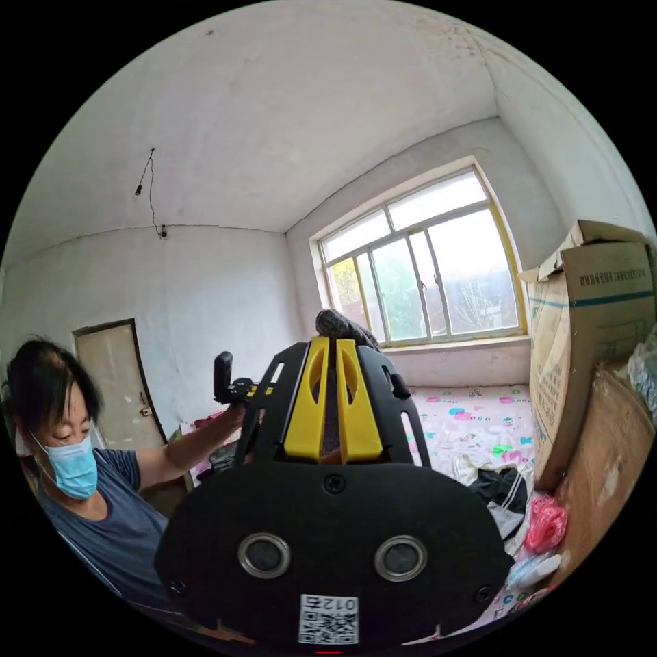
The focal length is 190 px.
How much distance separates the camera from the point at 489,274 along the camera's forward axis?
169.3 cm

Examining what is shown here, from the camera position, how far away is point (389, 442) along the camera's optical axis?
2.38 inches

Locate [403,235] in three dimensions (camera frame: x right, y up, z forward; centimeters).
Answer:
(97.9, 137.0, 231.9)

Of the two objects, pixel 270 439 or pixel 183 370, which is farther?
pixel 183 370

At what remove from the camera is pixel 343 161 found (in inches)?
73.85

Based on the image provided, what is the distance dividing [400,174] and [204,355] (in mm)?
3718

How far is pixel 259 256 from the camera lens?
3.198 metres

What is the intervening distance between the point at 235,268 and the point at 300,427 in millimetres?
3466

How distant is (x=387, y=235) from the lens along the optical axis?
8.127 ft

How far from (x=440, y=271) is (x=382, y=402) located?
8.523ft

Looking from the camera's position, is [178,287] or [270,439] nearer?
[270,439]

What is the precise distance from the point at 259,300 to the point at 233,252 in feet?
3.164

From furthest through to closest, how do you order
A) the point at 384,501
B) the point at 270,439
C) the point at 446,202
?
the point at 446,202 → the point at 270,439 → the point at 384,501

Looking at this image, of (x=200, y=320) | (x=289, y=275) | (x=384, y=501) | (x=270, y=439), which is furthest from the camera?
(x=289, y=275)

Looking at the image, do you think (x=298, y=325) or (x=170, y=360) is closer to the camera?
(x=170, y=360)

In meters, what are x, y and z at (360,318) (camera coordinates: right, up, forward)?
(0.484, 0.295, 3.203)

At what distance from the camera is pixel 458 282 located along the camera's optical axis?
2.003m

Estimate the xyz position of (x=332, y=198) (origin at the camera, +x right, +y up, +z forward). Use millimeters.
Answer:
(14, 2198, 2653)

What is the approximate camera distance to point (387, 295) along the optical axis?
2.808 metres

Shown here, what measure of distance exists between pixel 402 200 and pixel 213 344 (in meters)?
3.479

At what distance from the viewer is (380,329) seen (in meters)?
3.059

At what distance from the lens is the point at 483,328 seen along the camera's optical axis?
191.8 cm

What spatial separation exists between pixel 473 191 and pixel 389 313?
204.5 centimetres
